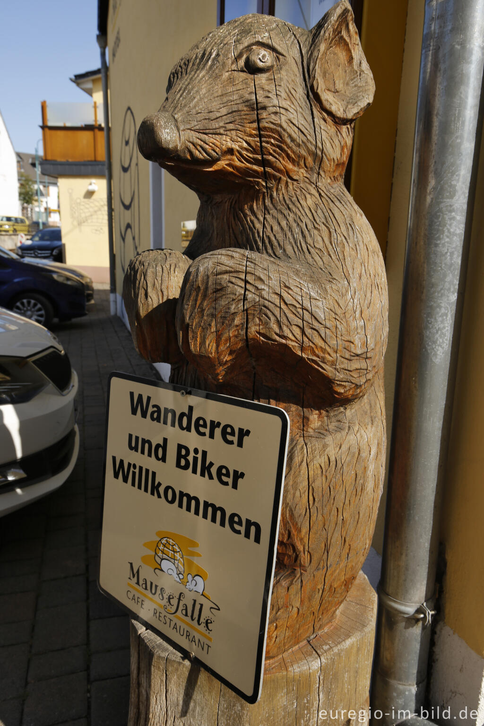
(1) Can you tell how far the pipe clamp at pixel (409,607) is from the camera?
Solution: I'd say 167.6 cm.
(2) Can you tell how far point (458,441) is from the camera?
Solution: I'd say 167.2 cm.
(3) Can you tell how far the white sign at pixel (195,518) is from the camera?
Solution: I'd say 124.2 cm.
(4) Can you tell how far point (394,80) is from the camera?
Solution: I'd say 181.4 cm.
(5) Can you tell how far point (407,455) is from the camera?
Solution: I'd say 161.3 cm.
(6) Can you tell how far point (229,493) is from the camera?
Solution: I'd say 119.1 cm.
